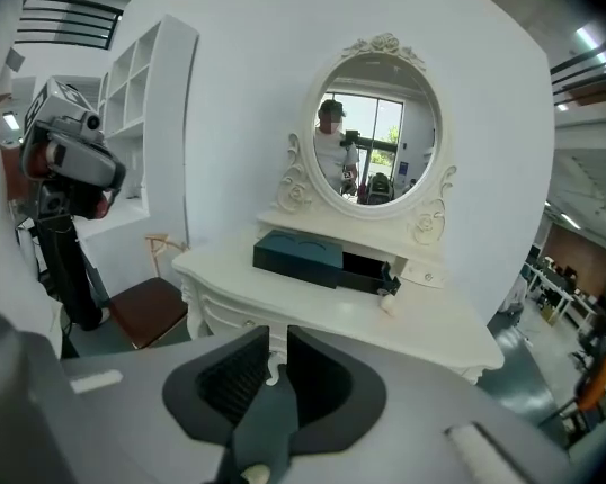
Say which is more distant from the camera: the stand at 331,314 or the spot at pixel 309,134. Tell me briefly. Answer: the spot at pixel 309,134
Say which is more distant from the camera: the spot at pixel 411,290 or the spot at pixel 420,312. Tell me briefly. Answer: the spot at pixel 411,290
Say which is more distant from the camera: the spot at pixel 259,95 or the spot at pixel 288,267. Tell me briefly. Answer: the spot at pixel 259,95
Say which is more distant from the camera: the box at 303,257 or the spot at pixel 169,117. Tell me briefly. Answer: the spot at pixel 169,117
For the log: distance between the stand at 331,314 and the box at 303,257? (in centimetres) Tell me briefly. Answer: I'd say 16.8 cm.
Need depth of the spot at pixel 255,224 from the camera. (in centimetres) Tell me briefly. Answer: It's about 83.8 cm away.
Could you work out the distance between the spot at pixel 288,267 and the spot at pixel 259,95? (in centimetres) Tell me briefly. Answer: Straight line: 78.4 cm.
